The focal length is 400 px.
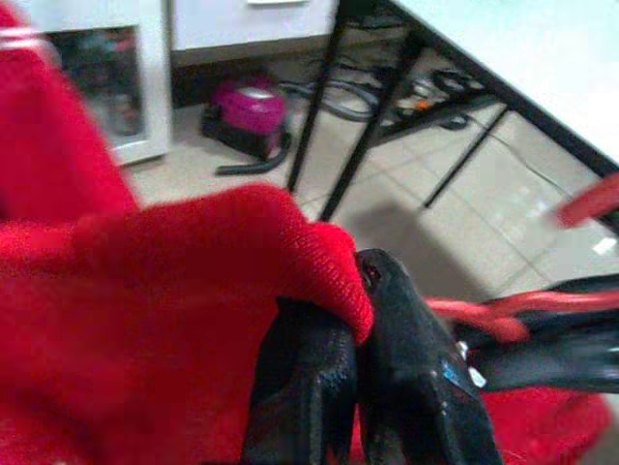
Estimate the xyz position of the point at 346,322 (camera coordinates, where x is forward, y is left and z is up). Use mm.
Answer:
(64, -5, -15)

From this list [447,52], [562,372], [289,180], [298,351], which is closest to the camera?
[298,351]

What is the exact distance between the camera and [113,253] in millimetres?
72

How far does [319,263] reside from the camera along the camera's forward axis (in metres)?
0.063

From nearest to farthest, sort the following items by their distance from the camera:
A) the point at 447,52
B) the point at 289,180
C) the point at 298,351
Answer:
the point at 298,351 < the point at 447,52 < the point at 289,180

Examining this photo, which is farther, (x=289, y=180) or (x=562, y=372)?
(x=289, y=180)

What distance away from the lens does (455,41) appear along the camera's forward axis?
1.593ft

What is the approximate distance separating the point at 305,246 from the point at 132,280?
3.7 centimetres

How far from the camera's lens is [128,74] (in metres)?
0.902

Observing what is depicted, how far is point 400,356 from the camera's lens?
2.37 inches

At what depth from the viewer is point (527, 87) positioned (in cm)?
45.8

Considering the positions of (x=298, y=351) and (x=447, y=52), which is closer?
(x=298, y=351)

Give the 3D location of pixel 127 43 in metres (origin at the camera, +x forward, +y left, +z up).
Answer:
(0.845, 0.405, 0.410)

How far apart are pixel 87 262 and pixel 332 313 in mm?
49

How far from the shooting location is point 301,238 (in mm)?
63

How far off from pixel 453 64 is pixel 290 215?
0.505 m

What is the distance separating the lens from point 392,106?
2.137 feet

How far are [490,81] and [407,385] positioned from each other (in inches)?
19.31

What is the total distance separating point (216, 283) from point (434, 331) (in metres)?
0.039

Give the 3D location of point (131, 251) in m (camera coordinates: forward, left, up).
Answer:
(0.070, 0.033, -0.003)

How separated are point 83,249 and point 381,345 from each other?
59 millimetres

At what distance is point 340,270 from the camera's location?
6.4cm
